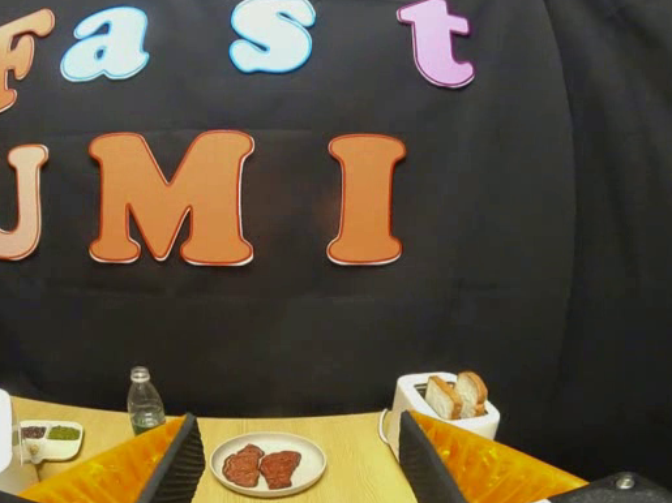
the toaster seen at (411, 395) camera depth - 25 inches
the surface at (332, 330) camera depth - 35 inches
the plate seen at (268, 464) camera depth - 25 inches
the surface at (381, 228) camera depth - 35 inches
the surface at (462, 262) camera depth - 36 inches
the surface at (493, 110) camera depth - 35 inches
